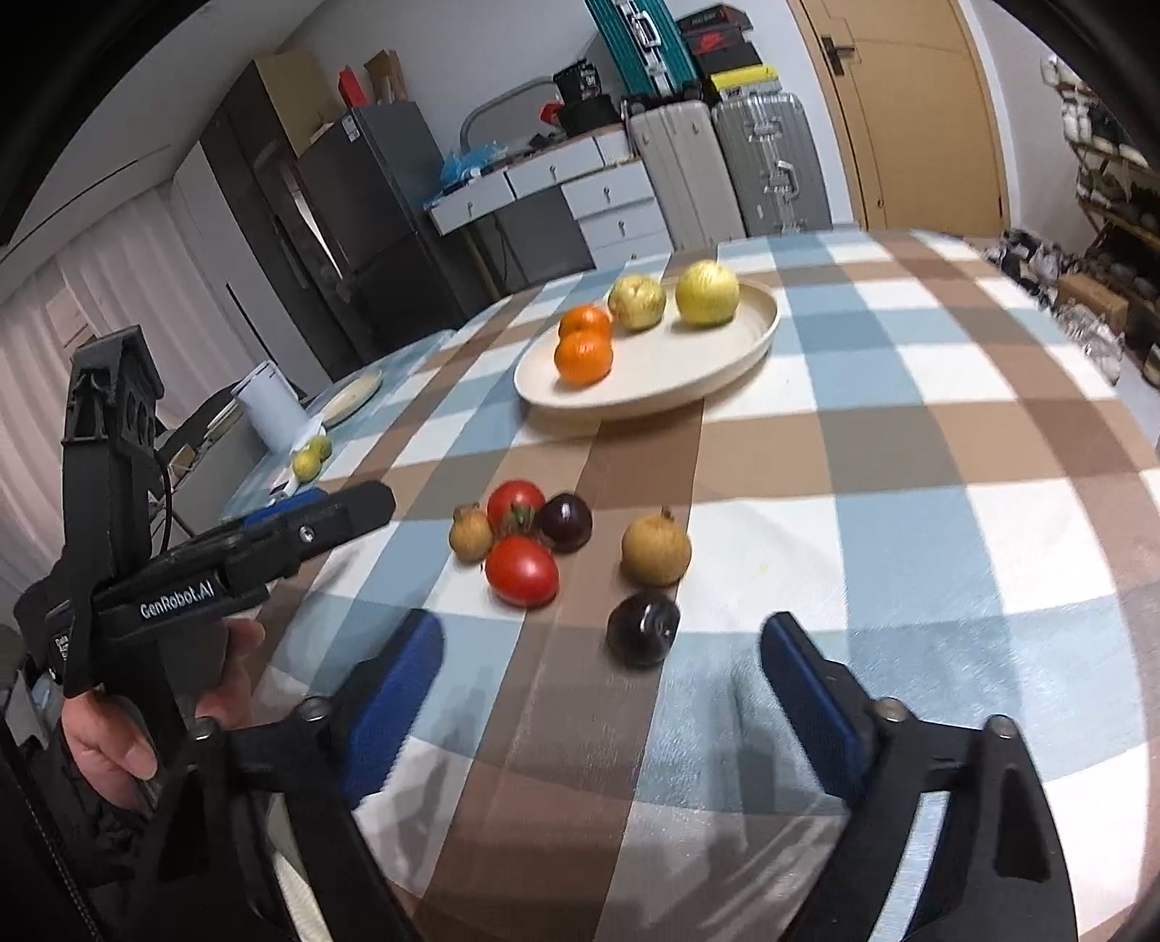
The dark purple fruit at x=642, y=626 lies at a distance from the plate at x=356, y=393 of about 971 millimetres.
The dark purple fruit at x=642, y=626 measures 24 millimetres across.
